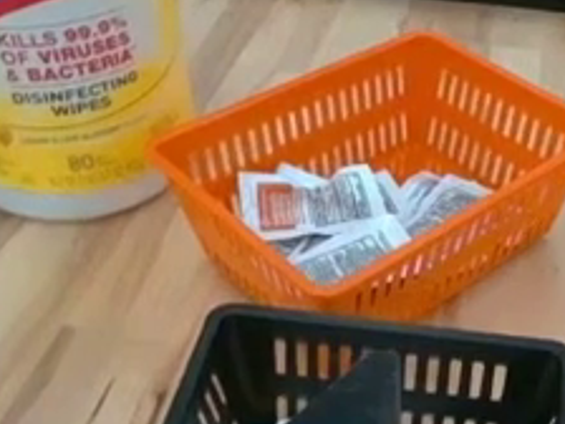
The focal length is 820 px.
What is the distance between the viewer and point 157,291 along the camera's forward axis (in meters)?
0.35

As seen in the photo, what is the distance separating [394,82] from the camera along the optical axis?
39.7 cm

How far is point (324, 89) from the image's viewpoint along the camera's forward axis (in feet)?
1.23

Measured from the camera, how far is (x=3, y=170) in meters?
0.38

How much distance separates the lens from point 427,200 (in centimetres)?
36.4

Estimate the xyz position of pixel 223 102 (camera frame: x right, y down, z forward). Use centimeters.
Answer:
(-3.1, -6.0, 46.7)

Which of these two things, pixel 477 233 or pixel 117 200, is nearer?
pixel 477 233

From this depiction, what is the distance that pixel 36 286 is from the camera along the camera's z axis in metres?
0.36

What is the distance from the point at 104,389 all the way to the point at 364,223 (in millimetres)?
123

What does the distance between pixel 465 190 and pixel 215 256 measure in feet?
0.39

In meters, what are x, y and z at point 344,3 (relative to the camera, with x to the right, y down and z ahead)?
(0.043, -0.139, 0.555)

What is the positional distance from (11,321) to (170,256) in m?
0.07

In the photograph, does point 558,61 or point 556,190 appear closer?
point 556,190

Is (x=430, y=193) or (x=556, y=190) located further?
(x=430, y=193)

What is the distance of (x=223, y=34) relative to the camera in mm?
528

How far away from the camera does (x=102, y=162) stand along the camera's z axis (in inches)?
14.65

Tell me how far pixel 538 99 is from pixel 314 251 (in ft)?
0.39
